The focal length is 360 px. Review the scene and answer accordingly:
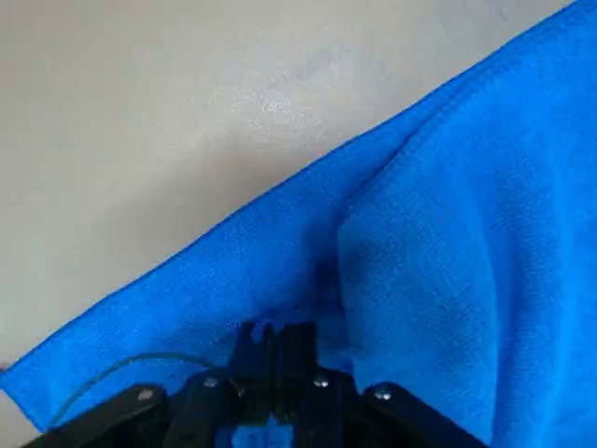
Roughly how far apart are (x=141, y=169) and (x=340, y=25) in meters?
0.107

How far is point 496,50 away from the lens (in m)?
0.154

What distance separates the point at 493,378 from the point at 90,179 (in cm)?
20.6

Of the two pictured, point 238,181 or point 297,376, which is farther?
point 238,181

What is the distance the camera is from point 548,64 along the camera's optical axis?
150 millimetres

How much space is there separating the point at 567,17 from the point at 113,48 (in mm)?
191

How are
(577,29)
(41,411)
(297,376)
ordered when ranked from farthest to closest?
1. (41,411)
2. (577,29)
3. (297,376)

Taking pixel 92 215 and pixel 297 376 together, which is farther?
pixel 92 215

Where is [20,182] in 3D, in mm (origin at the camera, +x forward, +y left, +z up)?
(161, 127, 20)

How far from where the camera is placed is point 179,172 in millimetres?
162

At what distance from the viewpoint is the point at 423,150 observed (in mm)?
153

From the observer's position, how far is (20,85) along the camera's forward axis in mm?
154

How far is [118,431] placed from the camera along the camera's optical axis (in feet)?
0.288

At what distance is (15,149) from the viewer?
159 mm

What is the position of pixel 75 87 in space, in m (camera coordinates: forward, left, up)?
(0.155, 0.098, 0.061)

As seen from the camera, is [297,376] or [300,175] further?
[300,175]

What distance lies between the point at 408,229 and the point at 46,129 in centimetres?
16.4

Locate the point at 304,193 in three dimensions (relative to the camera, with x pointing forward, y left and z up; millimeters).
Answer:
(160, -1, 15)

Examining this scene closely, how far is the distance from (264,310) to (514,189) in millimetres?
124

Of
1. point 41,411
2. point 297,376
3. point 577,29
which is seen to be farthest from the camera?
point 41,411

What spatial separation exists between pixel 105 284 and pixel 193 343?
1.97 inches

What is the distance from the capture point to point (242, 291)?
0.166 m

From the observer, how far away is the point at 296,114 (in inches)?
6.23
